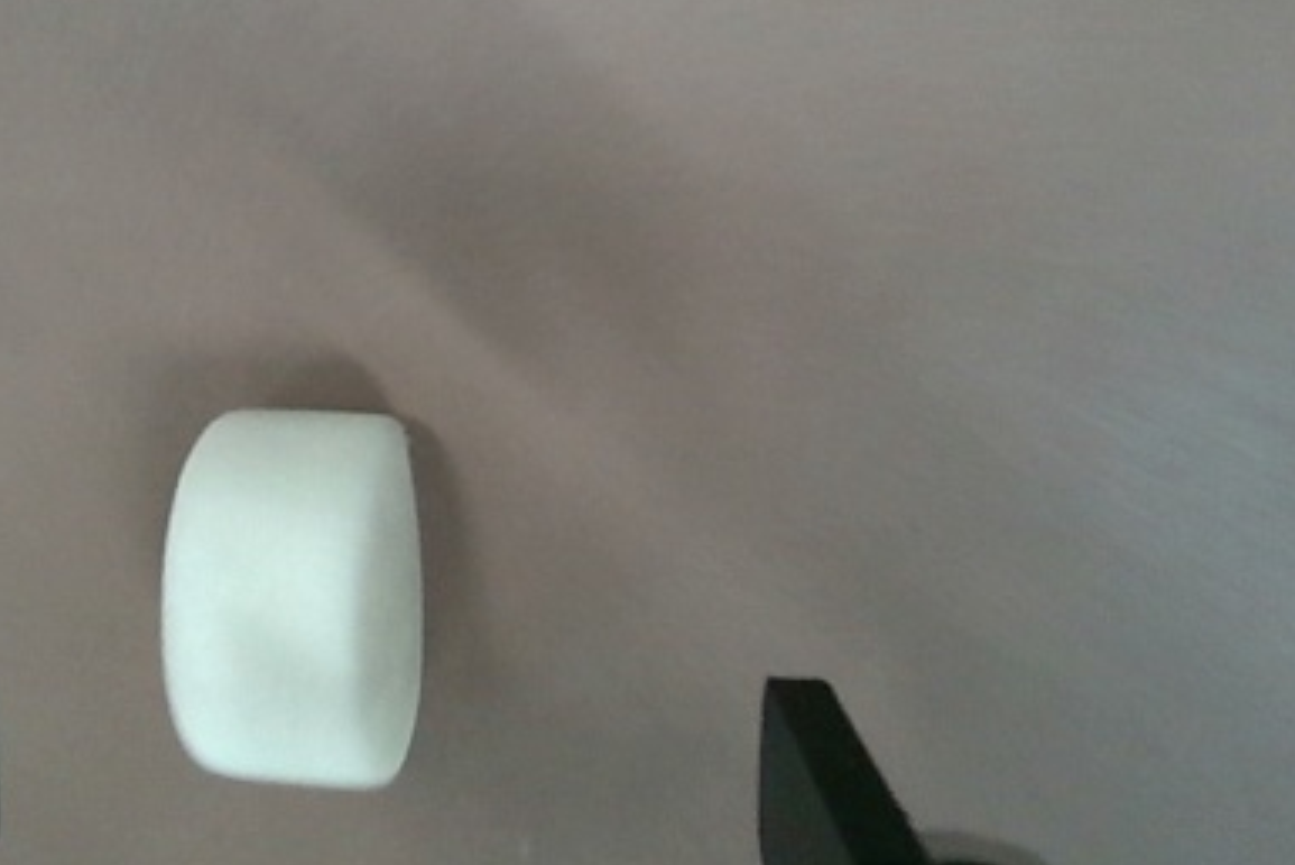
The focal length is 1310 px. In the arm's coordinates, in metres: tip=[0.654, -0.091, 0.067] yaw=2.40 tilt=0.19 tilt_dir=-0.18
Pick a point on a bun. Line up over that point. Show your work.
Bun: at (290, 594)
Going straight down, the gripper lands at: (463, 532)
Offset right in the image ~ -0.019 m
Offset up in the image ~ 0.007 m, ignoring height (the point only appears below the landing spot because of the viewpoint)
Image right, in the arm's axes = (cos(yaw), sin(yaw)) = (cos(2.40), sin(2.40)) = (-0.737, 0.675)
Image up, in the arm's axes = (-sin(yaw), cos(yaw)) = (-0.675, -0.737)
Move = offset right * image right + offset up * image up = -0.019 * (-0.737, 0.675) + 0.007 * (-0.675, -0.737) = (0.009, -0.018) m
Goal = tip + move = (0.654, -0.091) + (0.009, -0.018) = (0.663, -0.109) m
Length of the move = sqrt(0.009**2 + (-0.018)**2) = 0.02012 m
Lined up before moving (within 0.02 m)? 0.02012 >= 0.02, so no
